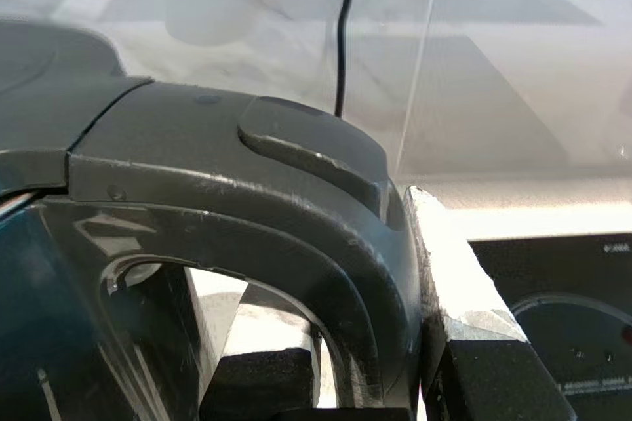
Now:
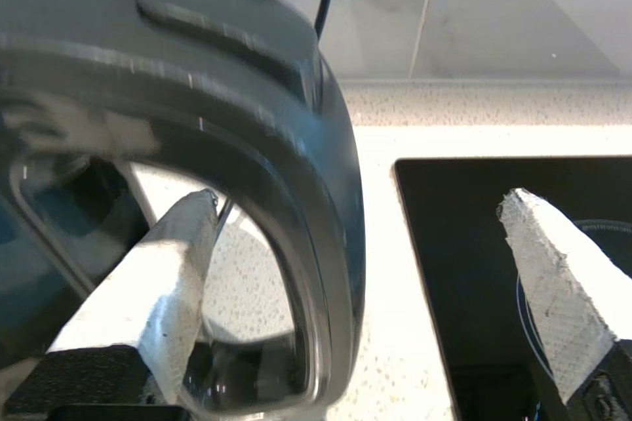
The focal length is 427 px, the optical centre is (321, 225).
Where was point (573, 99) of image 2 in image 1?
[531, 187]
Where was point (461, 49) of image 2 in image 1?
[436, 154]
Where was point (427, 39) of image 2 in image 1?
[408, 148]
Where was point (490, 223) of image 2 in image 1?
hidden
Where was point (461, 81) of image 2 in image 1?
[437, 177]
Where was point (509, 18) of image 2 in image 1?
[473, 131]
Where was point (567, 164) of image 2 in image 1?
[528, 244]
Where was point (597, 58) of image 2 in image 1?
[547, 156]
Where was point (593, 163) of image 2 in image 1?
[549, 242]
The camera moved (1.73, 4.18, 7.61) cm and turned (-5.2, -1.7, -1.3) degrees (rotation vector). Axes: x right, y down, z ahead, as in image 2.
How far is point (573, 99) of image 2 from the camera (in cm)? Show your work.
Match in image 1: (531, 187)
Lens distortion: small
Without the rotation = (531, 187) rotated by (5.2, 1.7, 1.3) degrees = (551, 152)
Parallax in y = 152 - 99 = 53 px
Pixels from centre = 152 - 225 = -73 px
Depth = (focal length * move down - pixels from centre * move ahead) / parallax = (427 * 4.18 - (-73) * 7.61) / 53 = (1784.86 - (-555.53)) / 53 = 2340.39 / 53 = 44.2 cm
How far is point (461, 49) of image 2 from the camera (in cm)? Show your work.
Match in image 1: (436, 154)
Lens distortion: small
Without the rotation = (436, 154) rotated by (5.2, 1.7, 1.3) degrees = (454, 116)
Parallax in y = 116 - 49 = 67 px
Pixels from centre = 116 - 225 = -109 px
Depth = (focal length * move down - pixels from centre * move ahead) / parallax = (427 * 4.18 - (-109) * 7.61) / 67 = (1784.86 - (-829.49)) / 67 = 2614.35 / 67 = 39.0 cm
